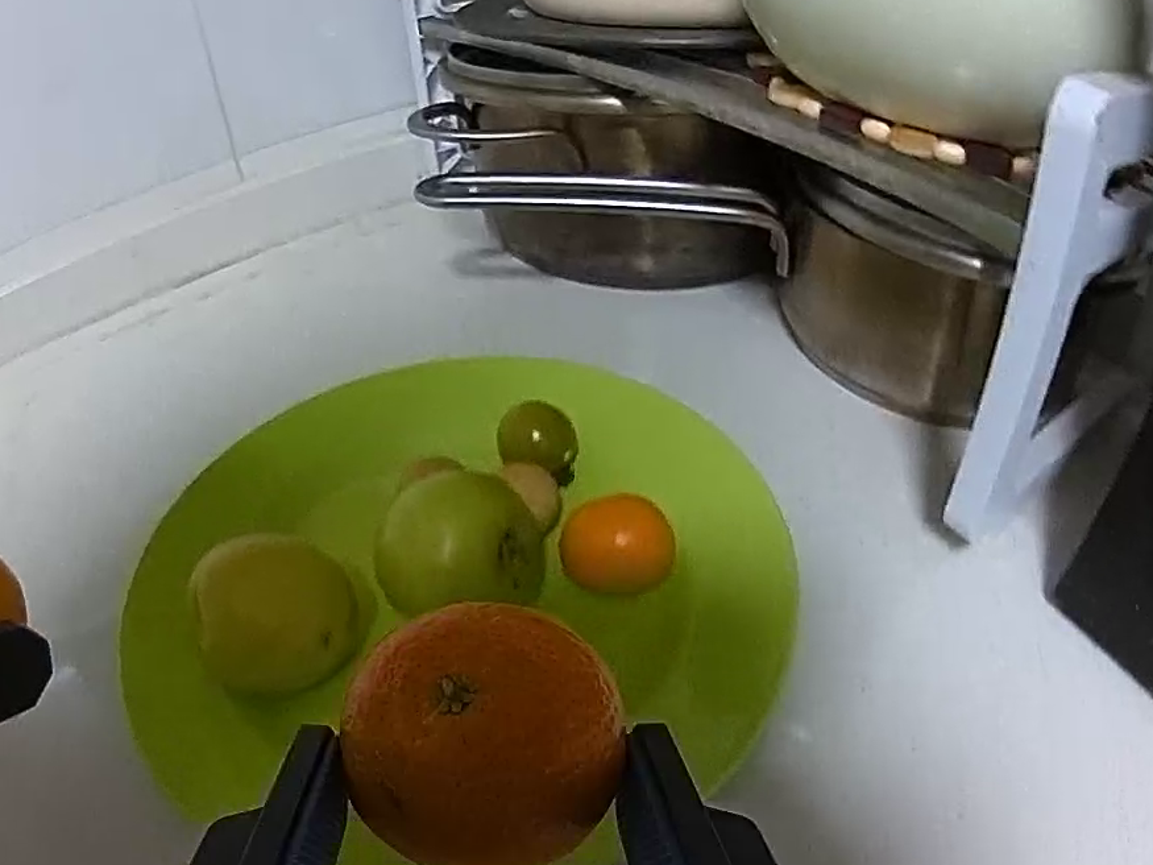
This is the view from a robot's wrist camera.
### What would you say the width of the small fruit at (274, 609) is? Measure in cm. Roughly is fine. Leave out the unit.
5

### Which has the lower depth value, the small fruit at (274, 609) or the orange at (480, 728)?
orange

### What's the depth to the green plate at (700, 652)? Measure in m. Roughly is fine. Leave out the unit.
0.23

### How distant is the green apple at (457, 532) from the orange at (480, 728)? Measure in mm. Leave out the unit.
129

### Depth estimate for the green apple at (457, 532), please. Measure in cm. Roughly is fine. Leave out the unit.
23

